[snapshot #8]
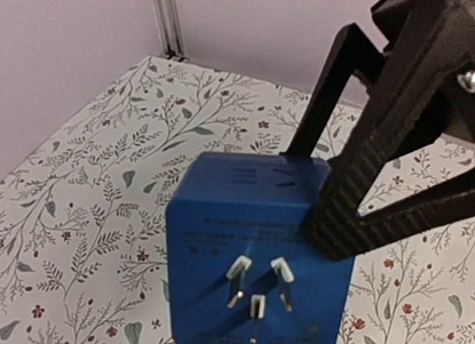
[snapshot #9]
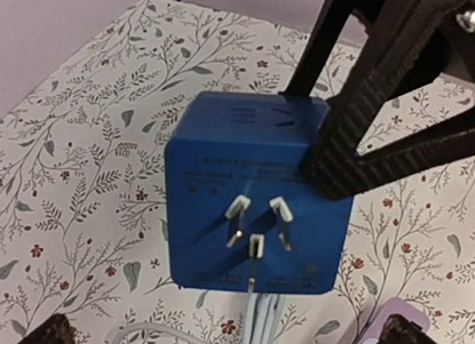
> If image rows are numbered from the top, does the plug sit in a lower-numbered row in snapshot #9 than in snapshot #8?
yes
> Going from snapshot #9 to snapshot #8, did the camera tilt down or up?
up
